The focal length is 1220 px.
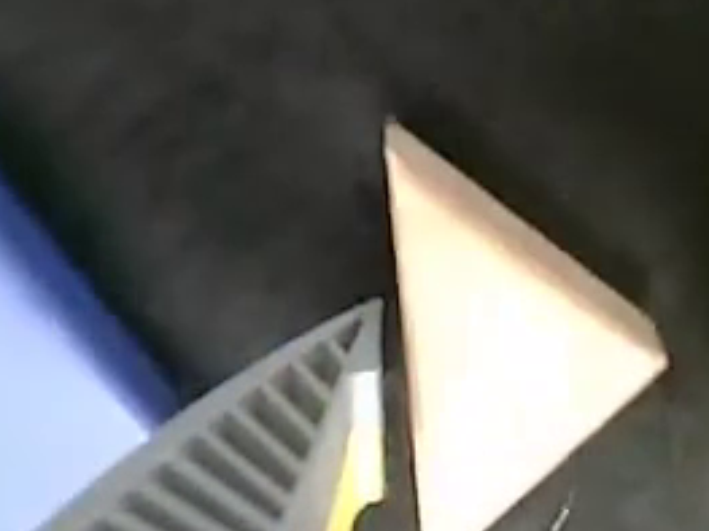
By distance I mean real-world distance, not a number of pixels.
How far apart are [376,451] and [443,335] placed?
0.51 inches

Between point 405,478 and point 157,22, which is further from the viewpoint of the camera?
point 405,478

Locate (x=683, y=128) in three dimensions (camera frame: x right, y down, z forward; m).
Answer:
(0.029, -0.012, 0.108)

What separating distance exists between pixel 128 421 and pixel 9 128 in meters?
0.029

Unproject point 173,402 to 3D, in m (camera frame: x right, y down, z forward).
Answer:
(-0.017, 0.013, 0.121)

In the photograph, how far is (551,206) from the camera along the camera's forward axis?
112mm

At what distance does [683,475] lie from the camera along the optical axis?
130 millimetres

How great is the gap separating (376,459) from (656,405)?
0.030 m

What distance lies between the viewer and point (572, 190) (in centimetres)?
11.1

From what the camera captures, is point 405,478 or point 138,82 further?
point 405,478

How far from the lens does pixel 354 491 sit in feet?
0.375

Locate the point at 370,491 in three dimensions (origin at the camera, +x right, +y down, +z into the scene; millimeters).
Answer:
(2, 21, 118)

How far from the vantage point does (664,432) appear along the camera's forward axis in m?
0.126

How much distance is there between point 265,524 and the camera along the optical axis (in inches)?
3.82

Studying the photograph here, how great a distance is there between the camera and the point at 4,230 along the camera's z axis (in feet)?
0.353

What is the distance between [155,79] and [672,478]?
6.8cm

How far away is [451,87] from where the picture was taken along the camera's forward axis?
0.345 ft

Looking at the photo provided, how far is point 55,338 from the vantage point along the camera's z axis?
0.364ft

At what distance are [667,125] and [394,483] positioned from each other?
0.047m

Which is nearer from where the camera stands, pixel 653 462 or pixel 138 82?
pixel 138 82
